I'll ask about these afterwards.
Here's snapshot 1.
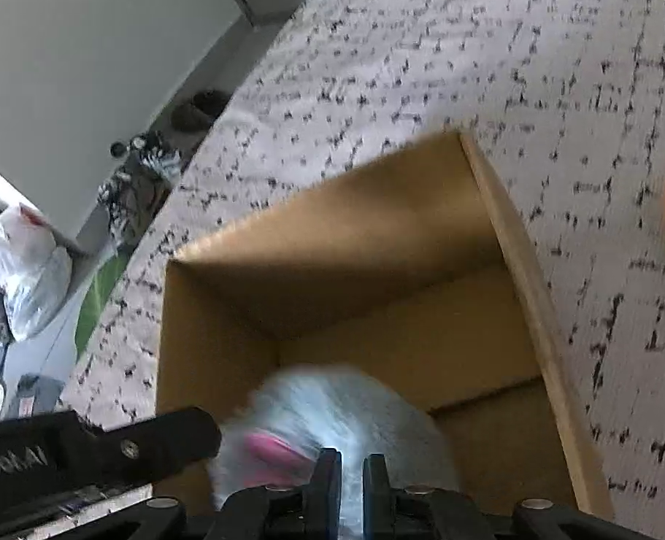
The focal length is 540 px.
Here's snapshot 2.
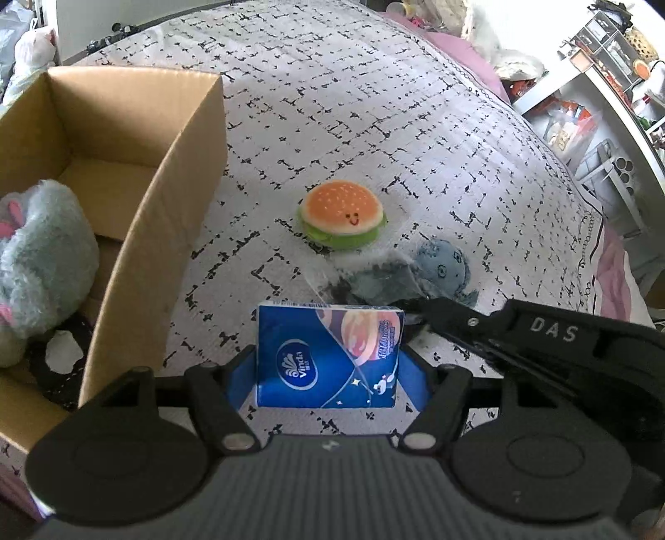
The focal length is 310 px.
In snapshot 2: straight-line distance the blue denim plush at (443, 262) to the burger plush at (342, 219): 86 millimeters
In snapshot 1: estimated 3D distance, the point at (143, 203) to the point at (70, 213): 218 millimeters
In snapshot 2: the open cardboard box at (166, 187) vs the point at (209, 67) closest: the open cardboard box at (166, 187)
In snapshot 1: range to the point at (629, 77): 299 millimeters
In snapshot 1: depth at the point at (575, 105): 310 millimeters
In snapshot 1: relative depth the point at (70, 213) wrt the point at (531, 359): 1051 millimeters
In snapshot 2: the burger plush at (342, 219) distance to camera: 201 millimeters
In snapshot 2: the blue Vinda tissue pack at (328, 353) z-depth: 131 millimeters
